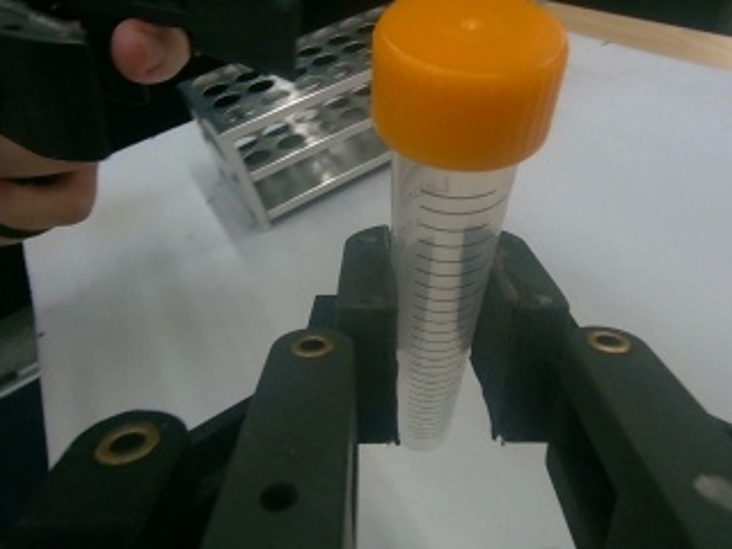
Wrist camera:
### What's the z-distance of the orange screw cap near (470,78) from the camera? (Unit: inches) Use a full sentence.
From the viewpoint of this photo, the orange screw cap near (470,78) is 1.7 inches away.

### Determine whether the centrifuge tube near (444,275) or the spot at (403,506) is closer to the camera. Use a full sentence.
Comparing the centrifuge tube near (444,275) and the spot at (403,506), the smaller distance from the camera belongs to the centrifuge tube near (444,275).

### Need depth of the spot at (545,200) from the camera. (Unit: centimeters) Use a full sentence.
From the viewpoint of this photo, the spot at (545,200) is 29.4 centimeters away.

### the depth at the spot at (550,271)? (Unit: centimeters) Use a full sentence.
The spot at (550,271) has a depth from the camera of 25.3 centimeters.

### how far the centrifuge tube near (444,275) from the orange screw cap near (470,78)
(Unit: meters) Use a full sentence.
The centrifuge tube near (444,275) and the orange screw cap near (470,78) sit about 0.030 meters from each other.

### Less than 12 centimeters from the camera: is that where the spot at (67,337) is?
no

